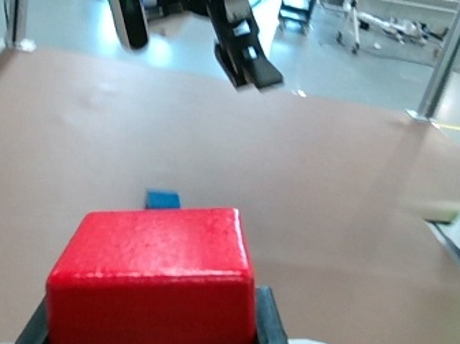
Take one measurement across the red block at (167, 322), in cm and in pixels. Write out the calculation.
Physical span ≈ 5.0 cm
Edge pixels: (49, 322), (253, 322)
Span in the image = 253 - 49 = 204 px
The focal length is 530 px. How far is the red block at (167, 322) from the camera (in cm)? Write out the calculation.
Distance from the camera = focal length * physical span / span in the image = 530 * 5.0 / 204 = 13.0 cm
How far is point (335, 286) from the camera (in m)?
0.76
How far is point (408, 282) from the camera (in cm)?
80.8
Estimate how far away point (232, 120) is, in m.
1.27
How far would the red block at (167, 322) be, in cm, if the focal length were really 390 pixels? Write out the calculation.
Distance from the camera = focal length * physical span / span in the image = 390 * 5.0 / 204 = 9.6 cm
